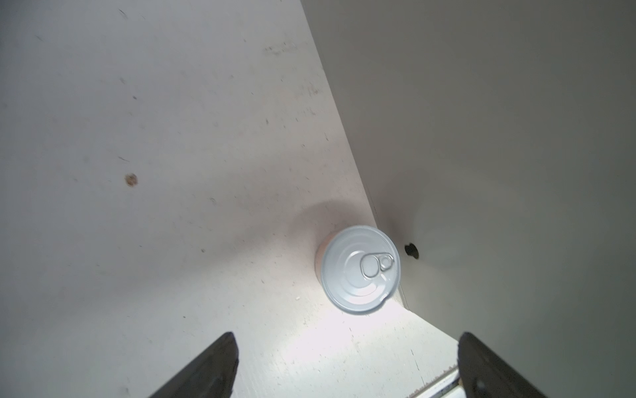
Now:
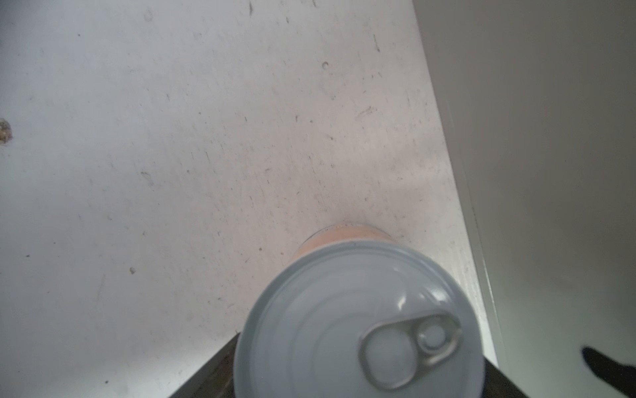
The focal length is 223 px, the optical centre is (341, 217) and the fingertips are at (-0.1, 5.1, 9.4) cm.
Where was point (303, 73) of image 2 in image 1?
[292, 150]
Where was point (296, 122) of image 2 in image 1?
[290, 171]
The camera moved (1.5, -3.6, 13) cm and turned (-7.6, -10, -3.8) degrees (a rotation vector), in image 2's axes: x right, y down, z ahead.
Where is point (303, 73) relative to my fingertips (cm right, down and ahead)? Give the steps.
Same point in image 1: (292, 150)
Lens distortion: small
With the camera's turn undone = (292, 150) rotated by (7.6, 10, 3.8) degrees = (336, 116)
Disparity in y = 116 - 73 = 43 px
Pixels from centre = 116 - 217 = -101 px
Depth = (focal length × move down - pixels from centre × move ahead) / disparity = (223 × (-3.6) - (-101) × 13) / 43 = (-802.8 - (-1313)) / 43 = 510.2 / 43 = 11.9 cm
Right of the camera ≈ -2.0 cm
Down from the camera ≈ -7.3 cm
Offset = (right, down, depth) - fingertips = (-2.0, -7.3, 11.9) - (-0.1, 5.1, 9.4) = (-1.9, -12.4, 2.5) cm
Between the fingers? no
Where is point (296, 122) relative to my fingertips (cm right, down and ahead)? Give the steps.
Same point in image 1: (290, 171)
Lens distortion: small
With the camera's turn undone = (290, 171) rotated by (7.6, 10, 3.8) degrees = (333, 138)
Disparity in x = 333 - 296 = 37 px
Pixels from centre = 333 - 341 = -8 px
Depth = (focal length × move right - pixels from centre × move ahead) / disparity = (223 × 1.5 - (-8) × 13) / 37 = (334.5 - (-104)) / 37 = 438.5 / 37 = 11.9 cm
Right of the camera ≈ -2.4 cm
Down from the camera ≈ -4.7 cm
Offset = (right, down, depth) - fingertips = (-2.4, -4.7, 11.9) - (-0.1, 5.1, 9.4) = (-2.3, -9.8, 2.5) cm
Between the fingers? no
